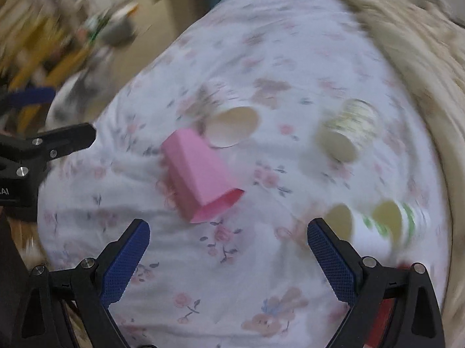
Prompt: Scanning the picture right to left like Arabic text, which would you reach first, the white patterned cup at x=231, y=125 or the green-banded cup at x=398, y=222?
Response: the green-banded cup

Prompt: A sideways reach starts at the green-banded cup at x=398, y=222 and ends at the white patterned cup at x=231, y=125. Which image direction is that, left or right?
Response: left

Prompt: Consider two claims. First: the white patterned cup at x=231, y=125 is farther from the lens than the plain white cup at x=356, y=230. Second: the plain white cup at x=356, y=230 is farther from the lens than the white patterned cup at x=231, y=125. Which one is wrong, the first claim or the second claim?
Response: the second claim

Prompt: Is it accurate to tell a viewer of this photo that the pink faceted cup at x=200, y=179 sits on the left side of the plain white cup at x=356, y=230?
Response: yes

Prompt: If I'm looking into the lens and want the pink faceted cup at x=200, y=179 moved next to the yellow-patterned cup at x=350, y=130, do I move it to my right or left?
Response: left

